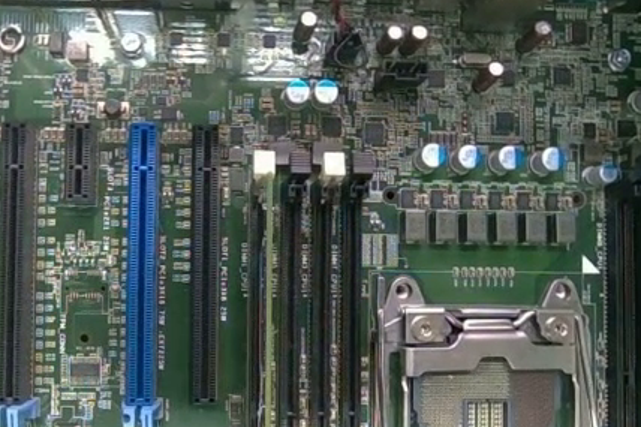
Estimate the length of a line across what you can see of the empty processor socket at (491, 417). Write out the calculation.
Real span ≈ 7.5 cm
Edges: (378, 414), (592, 420)
Apparent span = √((592 − 378)² + (420 − 414)²) = 214 px
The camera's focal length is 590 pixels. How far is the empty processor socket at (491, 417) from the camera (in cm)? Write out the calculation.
Distance = focal length × real span ÷ apparent span = 590 × 7.5 ÷ 214 = 20.7 cm
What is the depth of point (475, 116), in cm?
20.4
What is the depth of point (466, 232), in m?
0.199
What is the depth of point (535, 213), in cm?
19.9
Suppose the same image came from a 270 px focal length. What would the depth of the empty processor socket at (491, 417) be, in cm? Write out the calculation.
Distance = focal length × real span ÷ apparent span = 270 × 7.5 ÷ 214 = 9.5 cm
